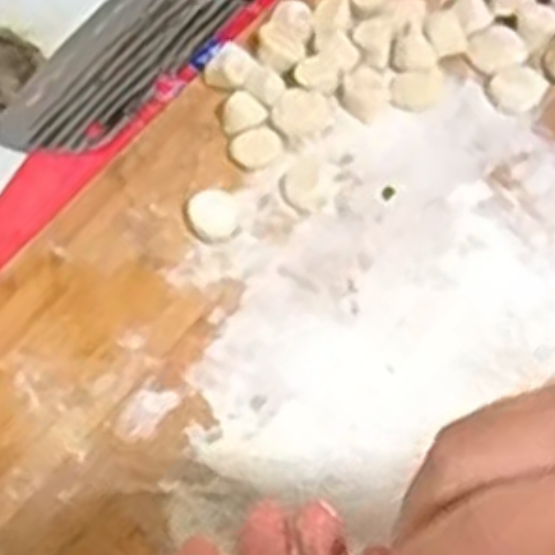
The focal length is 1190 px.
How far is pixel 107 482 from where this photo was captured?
0.652m

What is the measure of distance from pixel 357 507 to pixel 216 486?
78 mm

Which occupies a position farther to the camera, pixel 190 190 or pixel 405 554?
pixel 190 190

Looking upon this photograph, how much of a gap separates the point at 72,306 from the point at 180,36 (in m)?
0.214

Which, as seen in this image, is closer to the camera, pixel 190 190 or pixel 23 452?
pixel 23 452

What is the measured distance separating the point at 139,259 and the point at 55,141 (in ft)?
0.394

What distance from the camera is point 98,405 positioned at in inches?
26.50

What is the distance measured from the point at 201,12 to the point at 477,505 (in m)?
0.587

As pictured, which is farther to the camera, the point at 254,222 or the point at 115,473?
the point at 254,222

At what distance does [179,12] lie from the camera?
2.691 ft

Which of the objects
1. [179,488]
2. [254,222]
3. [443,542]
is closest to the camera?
[443,542]

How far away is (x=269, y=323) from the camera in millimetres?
690

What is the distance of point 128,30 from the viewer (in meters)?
0.818

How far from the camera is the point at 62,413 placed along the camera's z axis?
0.671 m

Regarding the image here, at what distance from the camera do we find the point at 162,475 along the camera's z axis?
0.654 m

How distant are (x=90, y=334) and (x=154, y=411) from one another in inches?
2.42

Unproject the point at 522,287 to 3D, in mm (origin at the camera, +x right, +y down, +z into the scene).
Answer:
(144, 6, 701)

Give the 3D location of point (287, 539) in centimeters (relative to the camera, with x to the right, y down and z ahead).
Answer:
(0.3, 7.7, 34.6)

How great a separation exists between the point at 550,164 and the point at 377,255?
0.406 feet

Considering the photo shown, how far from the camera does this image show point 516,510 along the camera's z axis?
0.938 ft

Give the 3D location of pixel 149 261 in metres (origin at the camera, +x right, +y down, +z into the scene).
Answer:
(-0.076, -0.009, 0.713)

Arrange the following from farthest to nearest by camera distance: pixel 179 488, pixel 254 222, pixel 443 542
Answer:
pixel 254 222, pixel 179 488, pixel 443 542

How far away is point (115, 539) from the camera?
0.640m
